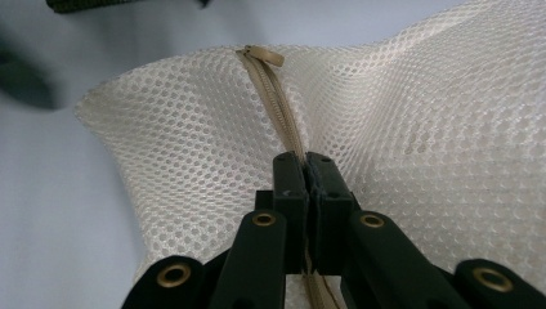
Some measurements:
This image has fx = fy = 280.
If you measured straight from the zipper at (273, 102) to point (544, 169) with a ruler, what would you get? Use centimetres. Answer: approximately 9.0 cm
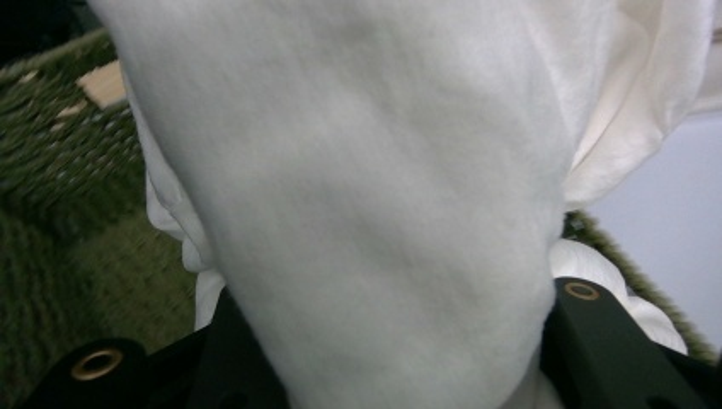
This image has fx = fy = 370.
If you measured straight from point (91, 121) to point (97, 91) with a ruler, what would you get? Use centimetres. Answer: approximately 2.5 cm
